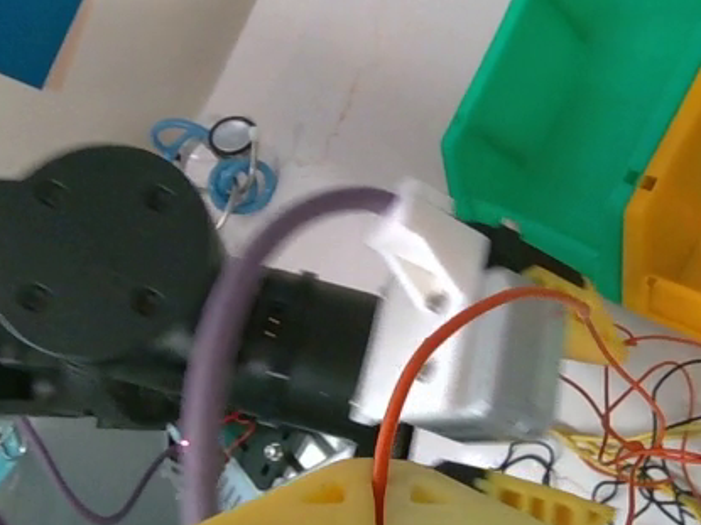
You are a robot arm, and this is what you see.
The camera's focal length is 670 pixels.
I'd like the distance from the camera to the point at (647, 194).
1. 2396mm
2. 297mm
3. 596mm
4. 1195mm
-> 2
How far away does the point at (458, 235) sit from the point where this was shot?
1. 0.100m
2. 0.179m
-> 2
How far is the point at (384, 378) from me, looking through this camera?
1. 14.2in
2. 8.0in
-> 2
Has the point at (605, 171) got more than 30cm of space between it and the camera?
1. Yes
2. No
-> 1
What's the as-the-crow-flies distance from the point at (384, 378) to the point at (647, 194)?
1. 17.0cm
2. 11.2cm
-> 1
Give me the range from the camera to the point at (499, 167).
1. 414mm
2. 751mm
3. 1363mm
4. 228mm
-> 1
